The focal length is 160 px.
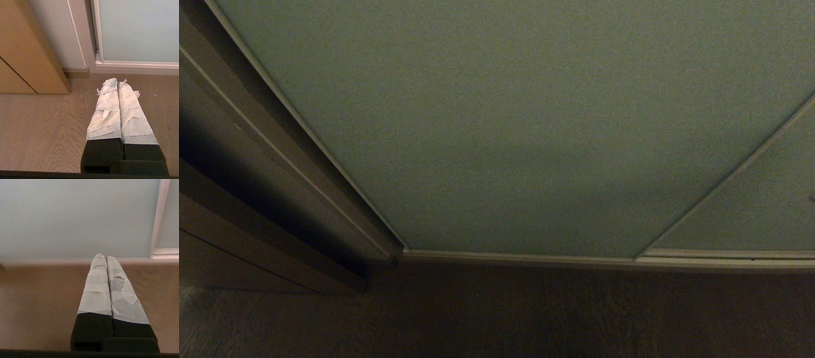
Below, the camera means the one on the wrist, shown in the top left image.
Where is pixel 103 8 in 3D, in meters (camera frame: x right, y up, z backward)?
(0.045, 0.257, -0.511)

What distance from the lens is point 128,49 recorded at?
26.92 inches

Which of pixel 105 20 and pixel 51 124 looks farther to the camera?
pixel 51 124

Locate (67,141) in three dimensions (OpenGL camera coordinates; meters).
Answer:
(-0.098, -0.230, -0.721)

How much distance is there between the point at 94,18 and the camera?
22.27 inches

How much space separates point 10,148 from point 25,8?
611mm

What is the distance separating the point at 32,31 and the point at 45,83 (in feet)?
0.986

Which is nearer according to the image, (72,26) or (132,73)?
(72,26)

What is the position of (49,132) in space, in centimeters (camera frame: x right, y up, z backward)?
(-18.1, -19.7, -74.9)

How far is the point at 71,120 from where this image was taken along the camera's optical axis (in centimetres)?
75.9

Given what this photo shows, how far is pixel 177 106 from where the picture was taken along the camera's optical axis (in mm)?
721

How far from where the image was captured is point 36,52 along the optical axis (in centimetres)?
50.7

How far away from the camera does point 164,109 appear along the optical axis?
2.374ft

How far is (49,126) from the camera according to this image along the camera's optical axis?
0.760m

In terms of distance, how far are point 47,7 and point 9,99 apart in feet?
1.760

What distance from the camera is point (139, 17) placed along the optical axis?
20.75 inches

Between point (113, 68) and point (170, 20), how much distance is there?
0.340 meters

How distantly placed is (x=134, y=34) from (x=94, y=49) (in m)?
0.202

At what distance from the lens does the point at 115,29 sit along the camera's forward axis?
588 mm

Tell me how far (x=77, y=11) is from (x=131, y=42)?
25.0 centimetres

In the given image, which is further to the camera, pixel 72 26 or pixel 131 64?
pixel 131 64
